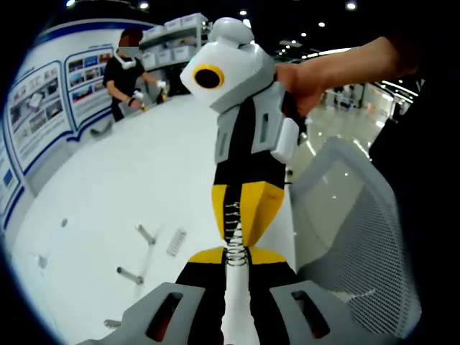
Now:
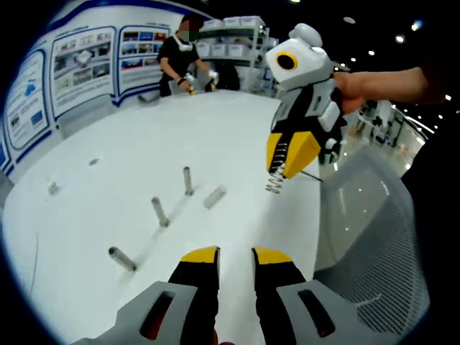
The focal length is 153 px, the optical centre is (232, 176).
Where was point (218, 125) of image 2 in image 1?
[170, 144]
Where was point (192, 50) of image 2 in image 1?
[136, 65]
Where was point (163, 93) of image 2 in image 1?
[116, 117]
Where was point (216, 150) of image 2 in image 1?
[170, 179]
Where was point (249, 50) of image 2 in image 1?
[195, 49]
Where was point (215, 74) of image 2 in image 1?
[164, 83]
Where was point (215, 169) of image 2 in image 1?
[173, 205]
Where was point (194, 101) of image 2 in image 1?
[146, 120]
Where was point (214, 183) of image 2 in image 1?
[174, 223]
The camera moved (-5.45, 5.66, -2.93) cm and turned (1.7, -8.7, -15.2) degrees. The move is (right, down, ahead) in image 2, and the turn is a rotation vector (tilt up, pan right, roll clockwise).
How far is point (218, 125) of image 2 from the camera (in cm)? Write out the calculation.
Same point in image 1: (170, 144)
Lens distortion: too large to triangulate
Estimated depth ≈ 57.8 cm
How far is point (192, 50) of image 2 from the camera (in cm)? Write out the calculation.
Same point in image 1: (136, 65)
Lens distortion: too large to triangulate
Estimated depth ≈ 112.0 cm
